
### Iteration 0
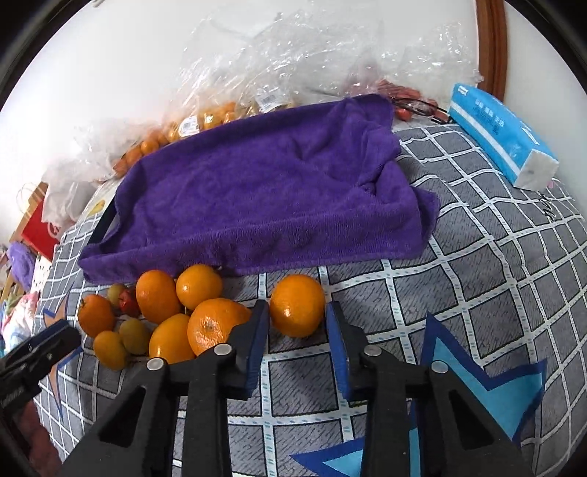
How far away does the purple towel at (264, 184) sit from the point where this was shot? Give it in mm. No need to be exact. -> about 209 mm
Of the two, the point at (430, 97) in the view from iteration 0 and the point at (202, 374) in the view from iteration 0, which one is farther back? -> the point at (430, 97) in the view from iteration 0
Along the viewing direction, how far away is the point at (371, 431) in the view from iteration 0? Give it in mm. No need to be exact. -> about 43 mm

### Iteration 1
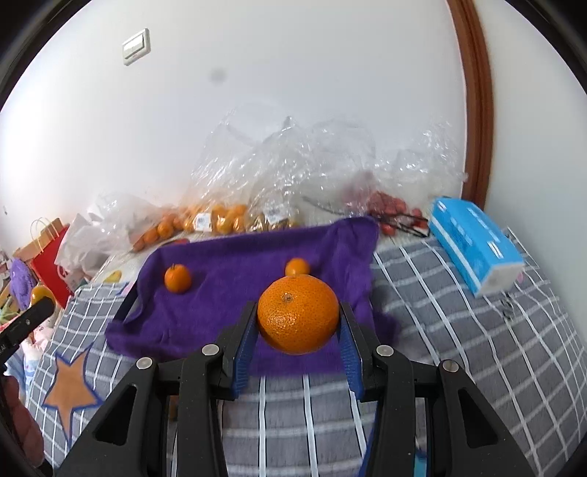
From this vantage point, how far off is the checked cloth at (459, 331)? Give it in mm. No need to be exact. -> about 185 mm
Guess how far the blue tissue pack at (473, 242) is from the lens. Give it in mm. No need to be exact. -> about 217 mm
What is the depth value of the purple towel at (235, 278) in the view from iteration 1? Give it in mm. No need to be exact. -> about 317 mm
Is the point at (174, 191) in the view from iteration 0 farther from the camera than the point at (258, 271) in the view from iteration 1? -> nope
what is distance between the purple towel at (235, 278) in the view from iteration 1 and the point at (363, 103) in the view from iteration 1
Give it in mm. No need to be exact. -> about 424 mm
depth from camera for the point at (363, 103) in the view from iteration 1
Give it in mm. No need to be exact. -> about 387 mm
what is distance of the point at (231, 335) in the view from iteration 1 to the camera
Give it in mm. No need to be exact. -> about 86 mm
